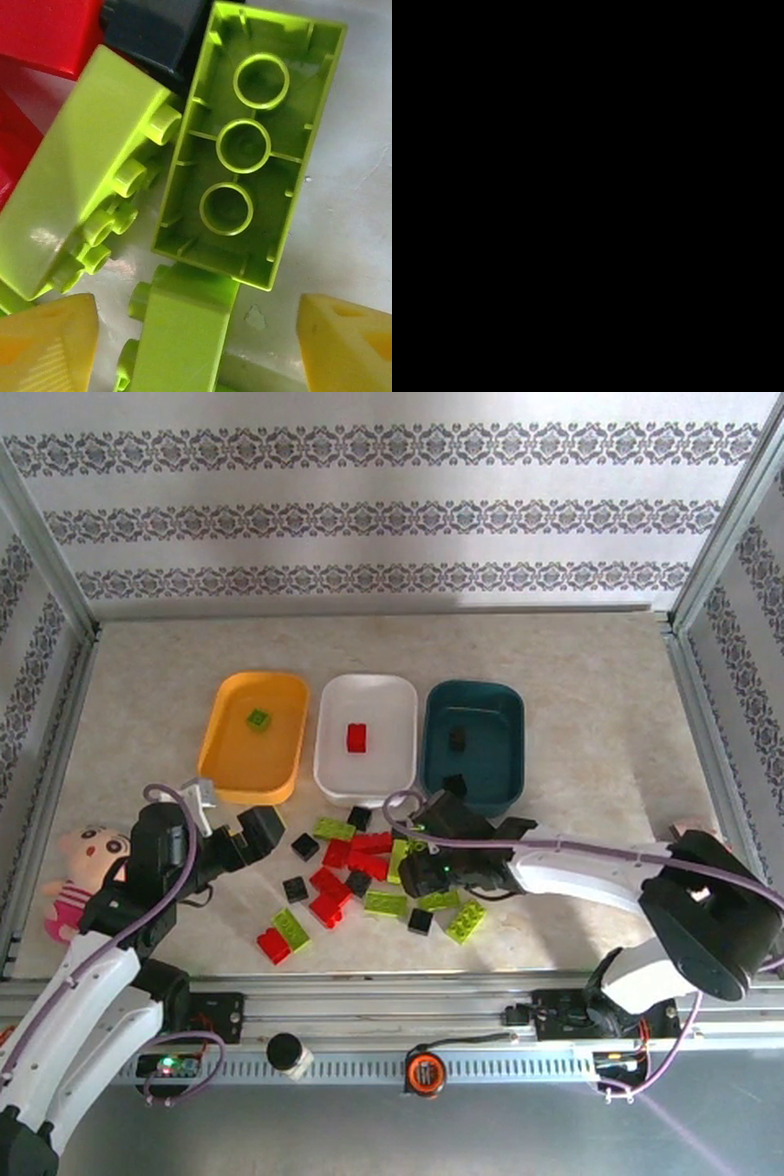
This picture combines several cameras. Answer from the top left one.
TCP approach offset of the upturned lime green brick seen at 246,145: 2.0 centimeters
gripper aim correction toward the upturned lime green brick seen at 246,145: right: 1.3 centimeters, then up: 3.8 centimeters
